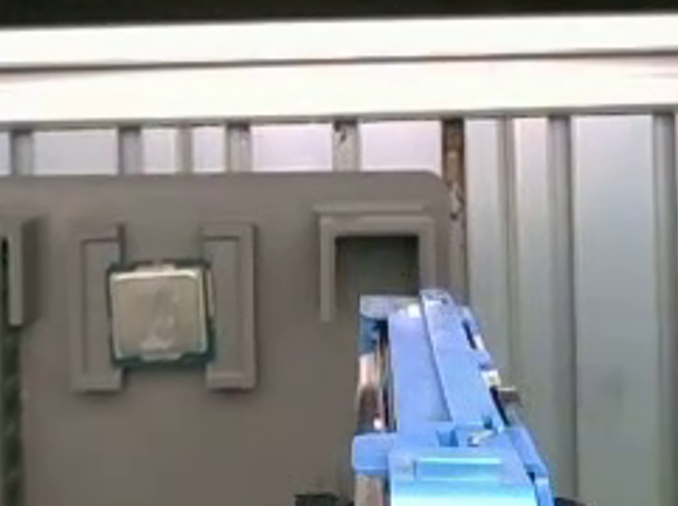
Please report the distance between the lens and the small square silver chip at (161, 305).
It's 39.0 cm away.

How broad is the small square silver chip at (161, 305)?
Looks like 3.5 cm.

